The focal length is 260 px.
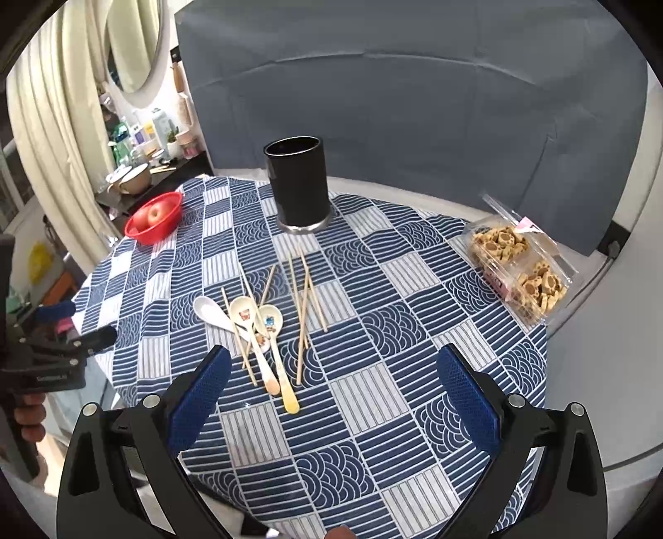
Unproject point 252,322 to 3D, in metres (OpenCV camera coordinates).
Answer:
(-0.111, 0.067, 0.346)

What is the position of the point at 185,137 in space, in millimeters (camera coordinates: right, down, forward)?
(-486, -462, 663)

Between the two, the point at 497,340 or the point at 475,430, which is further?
the point at 497,340

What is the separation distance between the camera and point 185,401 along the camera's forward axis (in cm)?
6.8

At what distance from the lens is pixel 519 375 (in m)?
0.260

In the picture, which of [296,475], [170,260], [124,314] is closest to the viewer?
[296,475]

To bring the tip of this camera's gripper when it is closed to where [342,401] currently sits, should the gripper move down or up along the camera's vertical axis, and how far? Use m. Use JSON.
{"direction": "down", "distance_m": 0.112}

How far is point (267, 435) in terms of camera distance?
249mm

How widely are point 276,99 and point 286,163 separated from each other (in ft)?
0.903

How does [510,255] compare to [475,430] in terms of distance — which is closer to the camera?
[475,430]

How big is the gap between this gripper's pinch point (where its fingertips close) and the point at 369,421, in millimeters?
186

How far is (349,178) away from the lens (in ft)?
1.936

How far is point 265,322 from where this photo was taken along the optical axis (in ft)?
1.153

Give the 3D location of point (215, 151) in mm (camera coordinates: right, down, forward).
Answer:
(-384, -414, 717)

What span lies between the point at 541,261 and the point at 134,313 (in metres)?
0.748

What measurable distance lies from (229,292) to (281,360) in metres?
0.160

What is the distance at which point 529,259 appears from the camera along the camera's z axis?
0.346 meters

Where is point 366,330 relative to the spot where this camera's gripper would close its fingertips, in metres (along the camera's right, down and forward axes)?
(0.047, 0.037, 0.207)

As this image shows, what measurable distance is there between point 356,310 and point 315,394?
131 mm

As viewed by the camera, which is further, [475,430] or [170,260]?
[170,260]

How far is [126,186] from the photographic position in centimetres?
56.2

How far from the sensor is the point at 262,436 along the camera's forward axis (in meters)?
0.249

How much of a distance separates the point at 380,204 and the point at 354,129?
6.88 inches

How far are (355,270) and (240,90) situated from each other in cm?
55.7

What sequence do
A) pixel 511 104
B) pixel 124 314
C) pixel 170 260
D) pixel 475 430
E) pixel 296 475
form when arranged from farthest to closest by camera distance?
pixel 170 260 > pixel 124 314 > pixel 511 104 > pixel 296 475 > pixel 475 430

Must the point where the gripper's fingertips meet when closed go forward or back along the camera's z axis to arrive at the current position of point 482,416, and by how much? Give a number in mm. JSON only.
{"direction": "back", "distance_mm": 64}

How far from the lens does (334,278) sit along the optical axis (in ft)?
1.311
